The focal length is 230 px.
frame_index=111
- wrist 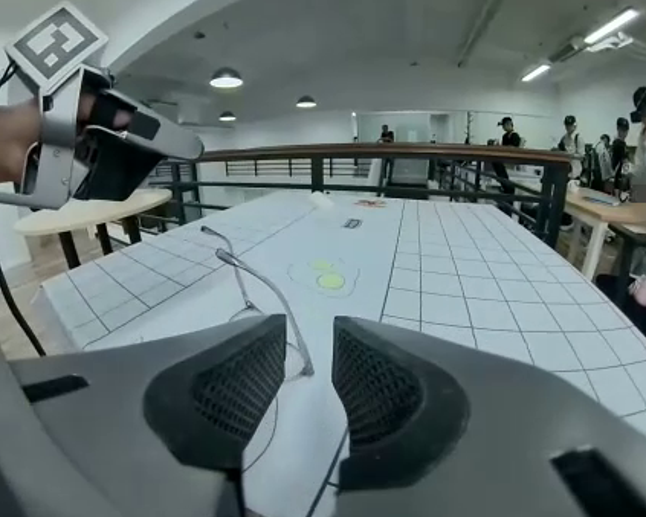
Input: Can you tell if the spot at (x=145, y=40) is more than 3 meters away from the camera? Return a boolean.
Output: False
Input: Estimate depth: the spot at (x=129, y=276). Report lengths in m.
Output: Approximately 0.36 meters.
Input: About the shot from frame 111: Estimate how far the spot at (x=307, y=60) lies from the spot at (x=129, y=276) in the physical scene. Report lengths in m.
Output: It comes to 5.73 meters.
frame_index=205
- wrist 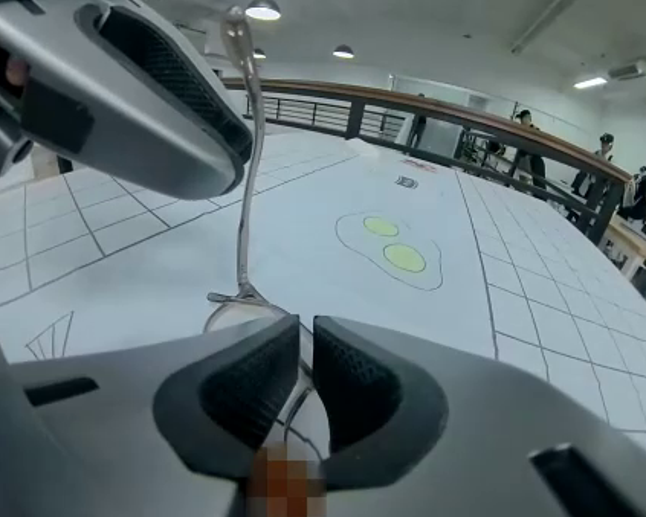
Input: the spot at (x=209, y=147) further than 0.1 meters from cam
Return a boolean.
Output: False
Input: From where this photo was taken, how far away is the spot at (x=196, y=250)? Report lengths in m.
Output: Estimated at 0.19 meters.
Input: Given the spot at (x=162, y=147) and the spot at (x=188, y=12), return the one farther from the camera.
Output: The spot at (x=188, y=12) is the farther one.
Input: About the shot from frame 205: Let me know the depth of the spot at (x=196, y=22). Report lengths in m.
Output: Somewhere near 2.86 meters.
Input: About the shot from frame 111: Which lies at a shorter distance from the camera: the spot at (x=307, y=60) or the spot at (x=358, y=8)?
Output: The closer one is the spot at (x=358, y=8).
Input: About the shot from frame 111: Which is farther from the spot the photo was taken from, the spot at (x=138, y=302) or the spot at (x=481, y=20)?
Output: The spot at (x=481, y=20), it's more distant.
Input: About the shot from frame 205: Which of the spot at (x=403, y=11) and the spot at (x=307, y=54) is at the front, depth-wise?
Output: Should be the spot at (x=403, y=11).
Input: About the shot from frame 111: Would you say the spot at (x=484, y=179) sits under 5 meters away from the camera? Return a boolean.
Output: True
